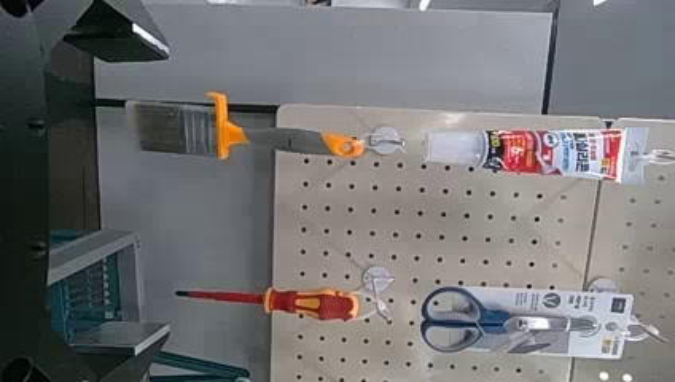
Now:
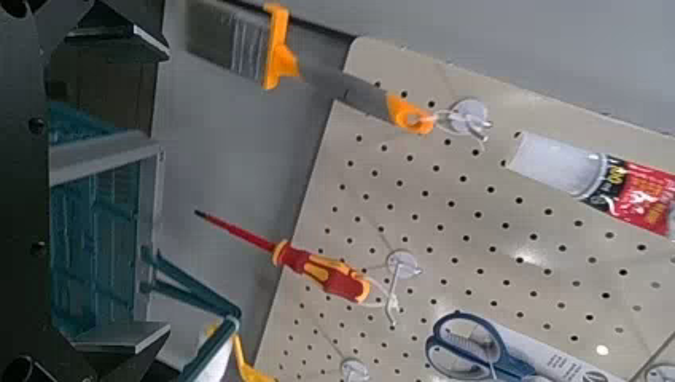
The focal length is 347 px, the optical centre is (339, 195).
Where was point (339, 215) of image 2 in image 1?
[309, 255]
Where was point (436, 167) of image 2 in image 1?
[375, 187]
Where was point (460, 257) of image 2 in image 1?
[420, 253]
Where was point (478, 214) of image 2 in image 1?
[420, 212]
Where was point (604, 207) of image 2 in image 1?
[499, 166]
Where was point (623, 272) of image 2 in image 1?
[537, 219]
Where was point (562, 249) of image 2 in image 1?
[490, 217]
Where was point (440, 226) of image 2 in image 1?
[395, 234]
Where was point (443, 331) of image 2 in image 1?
[430, 312]
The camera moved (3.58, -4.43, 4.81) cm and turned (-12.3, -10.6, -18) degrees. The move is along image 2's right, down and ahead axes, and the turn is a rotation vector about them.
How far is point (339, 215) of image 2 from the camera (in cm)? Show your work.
In image 1: (309, 255)
Lens distortion: small
Without the rotation = (309, 255) rotated by (12.3, 10.6, 18) degrees = (367, 179)
Shift in y = 179 − 215 = -36 px
Pixels from centre = 179 − 195 = -16 px
Depth = (focal length × move down − pixels from centre × move ahead) ÷ shift = (347 × (-4.43) − (-16) × 4.81) ÷ (-36) = (-1537.21 − (-76.96)) ÷ (-36) = -1460.25 ÷ (-36) = 40.6 cm
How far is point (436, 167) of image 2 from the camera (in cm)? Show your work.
In image 1: (375, 187)
Lens distortion: small
Without the rotation = (375, 187) rotated by (12.3, 10.6, 18) degrees = (456, 133)
Shift in y = 133 − 167 = -34 px
Pixels from centre = 133 − 195 = -62 px
Depth = (focal length × move down − pixels from centre × move ahead) ÷ shift = (347 × (-4.43) − (-62) × 4.81) ÷ (-34) = (-1537.21 − (-298.22)) ÷ (-34) = -1238.99 ÷ (-34) = 36.4 cm
